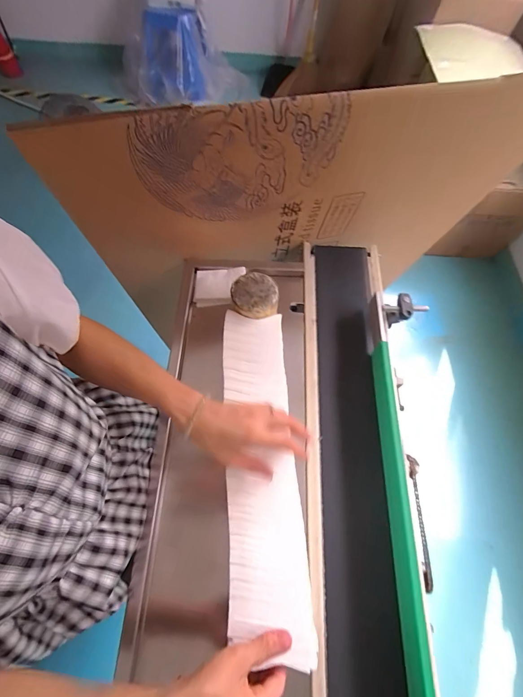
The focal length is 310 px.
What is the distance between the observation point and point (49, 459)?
10.03 inches

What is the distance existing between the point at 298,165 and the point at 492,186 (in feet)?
1.491

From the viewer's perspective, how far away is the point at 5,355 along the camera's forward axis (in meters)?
0.230

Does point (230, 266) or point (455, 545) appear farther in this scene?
point (455, 545)

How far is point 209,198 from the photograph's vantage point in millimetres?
505

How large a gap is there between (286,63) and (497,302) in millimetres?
1930

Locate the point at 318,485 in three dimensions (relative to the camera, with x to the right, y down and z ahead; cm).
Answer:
(9.1, 21.6, 49.6)

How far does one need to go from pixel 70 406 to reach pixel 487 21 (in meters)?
1.897

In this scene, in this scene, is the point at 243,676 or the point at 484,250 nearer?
the point at 243,676

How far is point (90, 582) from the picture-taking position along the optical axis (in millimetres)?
353

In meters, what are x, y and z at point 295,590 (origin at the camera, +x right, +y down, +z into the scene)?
(0.041, 0.296, 0.382)

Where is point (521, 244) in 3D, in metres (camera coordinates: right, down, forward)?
(1.280, -0.512, 1.539)

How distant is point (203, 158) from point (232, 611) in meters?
0.585

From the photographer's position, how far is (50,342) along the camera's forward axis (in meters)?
0.331

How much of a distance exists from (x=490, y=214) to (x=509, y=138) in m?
1.252

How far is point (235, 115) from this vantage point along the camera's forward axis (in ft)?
1.250

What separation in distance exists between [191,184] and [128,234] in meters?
0.203

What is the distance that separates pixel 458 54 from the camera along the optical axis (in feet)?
4.133

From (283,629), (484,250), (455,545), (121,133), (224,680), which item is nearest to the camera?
(224,680)

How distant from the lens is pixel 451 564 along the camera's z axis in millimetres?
1457

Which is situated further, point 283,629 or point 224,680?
point 283,629

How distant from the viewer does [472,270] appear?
5.488 feet

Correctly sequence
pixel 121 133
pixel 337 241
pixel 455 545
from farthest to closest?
1. pixel 455 545
2. pixel 337 241
3. pixel 121 133
